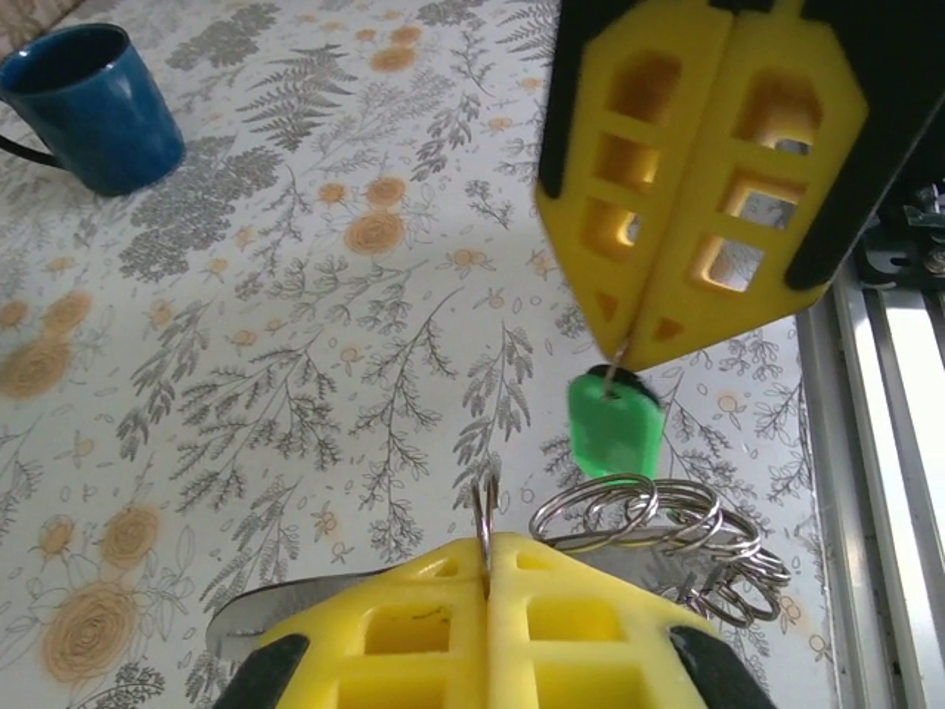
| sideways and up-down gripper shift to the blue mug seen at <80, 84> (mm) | left by 253, then up by 69 |
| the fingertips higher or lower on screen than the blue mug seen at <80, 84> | lower |
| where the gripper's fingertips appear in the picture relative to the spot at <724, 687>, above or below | above |
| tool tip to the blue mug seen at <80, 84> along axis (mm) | 326 |
